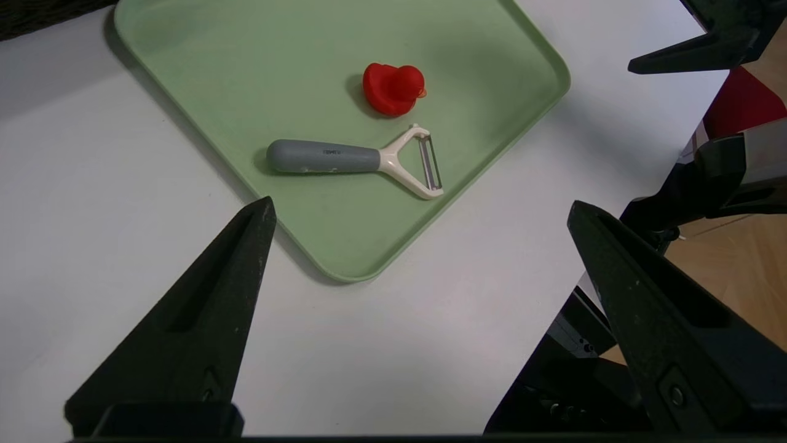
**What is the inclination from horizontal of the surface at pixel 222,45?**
About 0 deg

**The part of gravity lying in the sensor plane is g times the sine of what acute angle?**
About 29 deg

